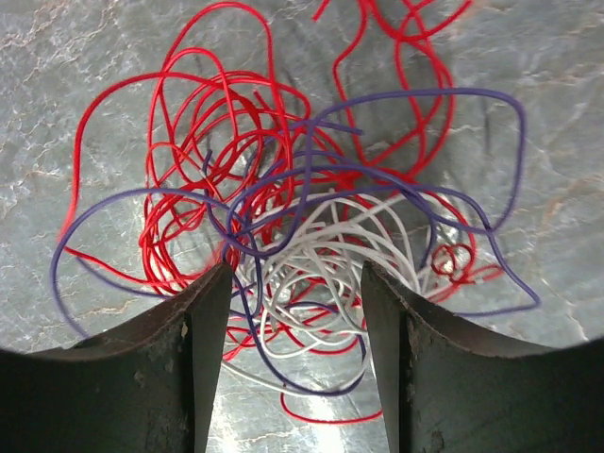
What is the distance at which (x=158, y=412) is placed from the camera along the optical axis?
0.071m

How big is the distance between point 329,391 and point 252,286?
0.078 metres

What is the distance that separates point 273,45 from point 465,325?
5.14 inches

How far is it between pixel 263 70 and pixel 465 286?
13.2cm

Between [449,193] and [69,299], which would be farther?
[69,299]

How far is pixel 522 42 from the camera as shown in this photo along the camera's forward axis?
0.135 metres

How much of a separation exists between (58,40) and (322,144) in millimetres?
136

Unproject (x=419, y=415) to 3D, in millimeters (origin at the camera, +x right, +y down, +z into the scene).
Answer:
(26, 41, 80)

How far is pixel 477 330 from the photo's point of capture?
0.264 feet

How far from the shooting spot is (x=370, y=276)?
13.2 centimetres

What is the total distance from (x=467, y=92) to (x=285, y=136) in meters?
0.074

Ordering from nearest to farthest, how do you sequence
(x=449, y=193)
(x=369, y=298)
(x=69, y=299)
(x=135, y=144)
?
1. (x=369, y=298)
2. (x=449, y=193)
3. (x=135, y=144)
4. (x=69, y=299)

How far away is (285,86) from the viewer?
15.6 cm

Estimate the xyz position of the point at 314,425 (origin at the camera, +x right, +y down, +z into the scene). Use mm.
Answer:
(8, 116, 214)

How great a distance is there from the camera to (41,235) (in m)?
0.214

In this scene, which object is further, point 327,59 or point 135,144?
point 135,144

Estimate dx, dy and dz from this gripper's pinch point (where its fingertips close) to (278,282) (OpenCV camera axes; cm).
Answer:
(-0.8, 0.8, 2.3)

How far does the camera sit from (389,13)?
14.1 cm

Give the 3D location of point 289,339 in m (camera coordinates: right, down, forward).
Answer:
(-0.006, 0.060, 0.199)

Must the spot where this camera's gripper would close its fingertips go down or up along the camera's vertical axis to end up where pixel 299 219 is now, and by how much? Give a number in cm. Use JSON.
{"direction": "up", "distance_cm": 2.1}

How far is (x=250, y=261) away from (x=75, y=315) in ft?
0.443

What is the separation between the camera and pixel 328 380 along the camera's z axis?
0.201 meters

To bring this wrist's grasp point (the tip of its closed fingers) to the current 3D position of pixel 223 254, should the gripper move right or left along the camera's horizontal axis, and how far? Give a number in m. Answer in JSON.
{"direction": "left", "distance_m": 0.035}

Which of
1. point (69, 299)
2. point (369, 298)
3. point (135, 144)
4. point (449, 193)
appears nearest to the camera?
point (369, 298)

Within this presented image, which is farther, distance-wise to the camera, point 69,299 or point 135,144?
point 69,299

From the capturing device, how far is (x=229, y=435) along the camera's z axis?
231 mm

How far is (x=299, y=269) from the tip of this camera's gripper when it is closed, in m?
0.011
